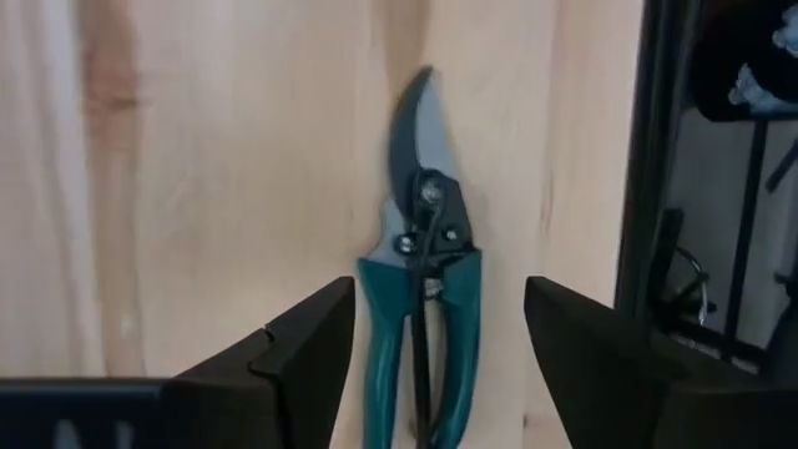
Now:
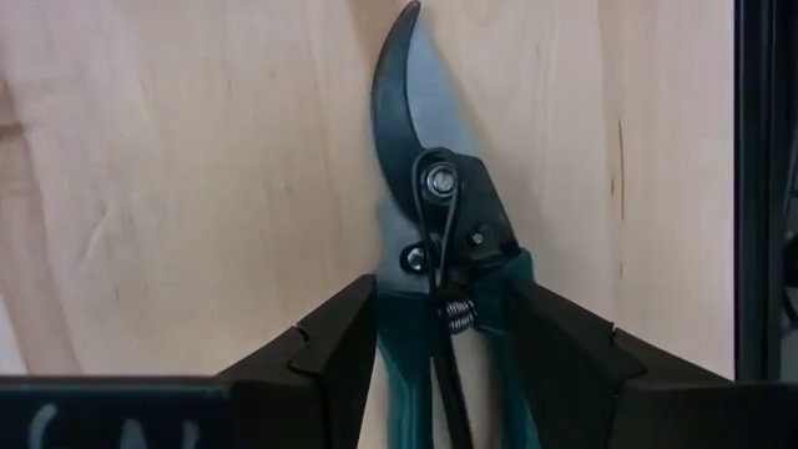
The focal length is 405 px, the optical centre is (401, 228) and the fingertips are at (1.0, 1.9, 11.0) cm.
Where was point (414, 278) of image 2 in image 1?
[401, 258]
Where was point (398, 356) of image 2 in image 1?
[383, 310]
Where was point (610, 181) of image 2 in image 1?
[541, 208]
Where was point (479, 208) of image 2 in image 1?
[453, 216]
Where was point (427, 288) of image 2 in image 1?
[410, 266]
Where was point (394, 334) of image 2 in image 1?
[382, 294]
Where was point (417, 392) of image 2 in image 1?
[393, 341]
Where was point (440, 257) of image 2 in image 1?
[423, 248]
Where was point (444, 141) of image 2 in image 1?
[438, 166]
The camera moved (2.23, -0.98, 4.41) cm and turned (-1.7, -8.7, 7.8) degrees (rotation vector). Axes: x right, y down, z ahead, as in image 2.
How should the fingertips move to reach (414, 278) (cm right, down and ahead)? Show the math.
Match in image 1: (401, 258)
Lens distortion: small
With the camera's turn undone = (401, 258) rotated by (1.7, 8.7, -7.8) degrees = (466, 242)
Parallax in x = 466 - 414 = 52 px
Pixels from centre = 466 - 401 = 65 px
Depth = (focal length × move right - pixels from centre × move ahead) / parallax = (405 × 2.23 - 65 × 4.41) / 52 = (903.15 - 286.65) / 52 = 616.5 / 52 = 11.9 cm
Right of the camera = (x - centre x) × depth / focal length = (414 - 401) × 11.9 / 405 = 0.4 cm
Down from the camera = (y - centre y) × depth / focal length = (278 - 228) × 11.9 / 405 = 1.5 cm
Offset = (right, down, depth) - fingertips = (0.4, 1.5, 11.9) - (1.0, 1.9, 11.0) = (-0.6, -0.4, 0.9) cm
Is that point where the fingertips would close? maybe
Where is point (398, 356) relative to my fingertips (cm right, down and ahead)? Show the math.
Match in image 1: (383, 310)
Lens distortion: small
With the camera's turn undone = (383, 310) rotated by (1.7, 8.7, -7.8) degrees = (455, 296)
Parallax in y = 296 - 356 = -60 px
Pixels from centre = 296 - 228 = 68 px
Depth = (focal length × move down - pixels from centre × move ahead) / parallax = (405 × (-0.98) - 68 × 4.41) / (-60) = (-396.9 - 299.88) / (-60) = -696.78 / (-60) = 11.6 cm
Right of the camera = (x - centre x) × depth / focal length = (398 - 401) × 11.6 / 405 = -0.1 cm
Down from the camera = (y - centre y) × depth / focal length = (356 - 228) × 11.6 / 405 = 3.7 cm
Offset = (right, down, depth) - fingertips = (-0.1, 3.7, 11.6) - (1.0, 1.9, 11.0) = (-1.1, 1.8, 0.6) cm
Is that point where the fingertips would close? no
